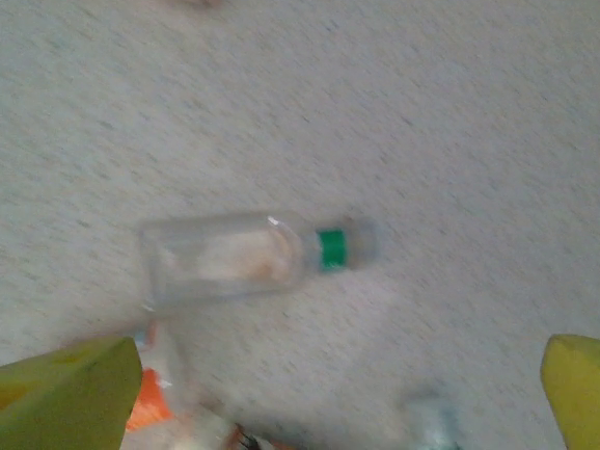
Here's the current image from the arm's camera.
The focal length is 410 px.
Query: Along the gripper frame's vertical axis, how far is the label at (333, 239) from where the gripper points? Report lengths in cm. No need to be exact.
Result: Down: 8 cm.
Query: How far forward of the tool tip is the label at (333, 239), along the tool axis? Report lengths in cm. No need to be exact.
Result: Approximately 18 cm.
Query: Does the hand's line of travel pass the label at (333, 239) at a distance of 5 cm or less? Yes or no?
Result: No.
